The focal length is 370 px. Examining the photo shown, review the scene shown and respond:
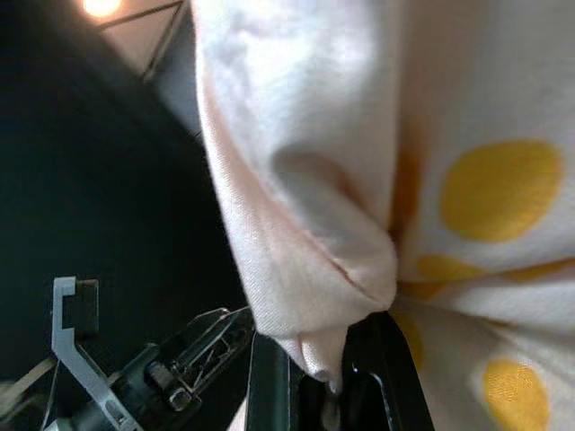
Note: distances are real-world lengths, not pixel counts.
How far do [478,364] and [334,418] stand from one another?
3.8 centimetres

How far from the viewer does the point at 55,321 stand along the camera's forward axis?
0.194 meters

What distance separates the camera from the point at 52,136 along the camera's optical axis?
0.784 meters

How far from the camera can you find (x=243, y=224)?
63mm

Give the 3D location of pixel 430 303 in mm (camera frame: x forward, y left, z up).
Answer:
(77, -30, -20)

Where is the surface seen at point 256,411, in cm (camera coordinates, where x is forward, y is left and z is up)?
(6.4, 0.6, -3.5)

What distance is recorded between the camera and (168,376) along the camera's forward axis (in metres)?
0.199

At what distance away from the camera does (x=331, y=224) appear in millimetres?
58

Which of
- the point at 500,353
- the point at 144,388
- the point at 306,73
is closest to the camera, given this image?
the point at 306,73

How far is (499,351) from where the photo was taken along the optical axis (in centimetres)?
8.0

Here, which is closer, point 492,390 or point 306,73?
point 306,73

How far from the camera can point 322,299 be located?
0.061 meters

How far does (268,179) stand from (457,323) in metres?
0.057

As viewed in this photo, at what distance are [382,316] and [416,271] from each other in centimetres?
1.2

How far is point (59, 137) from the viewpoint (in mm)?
789

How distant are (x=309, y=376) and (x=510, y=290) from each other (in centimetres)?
3.9

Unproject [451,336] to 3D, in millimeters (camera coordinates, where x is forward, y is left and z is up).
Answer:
(84, -38, -29)

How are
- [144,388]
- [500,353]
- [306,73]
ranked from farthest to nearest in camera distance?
[144,388]
[500,353]
[306,73]

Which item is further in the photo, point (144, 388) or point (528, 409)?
point (144, 388)

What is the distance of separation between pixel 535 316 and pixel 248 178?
5.6 cm

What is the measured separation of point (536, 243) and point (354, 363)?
0.036m

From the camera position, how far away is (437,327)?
0.280 ft

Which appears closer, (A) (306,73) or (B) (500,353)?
(A) (306,73)
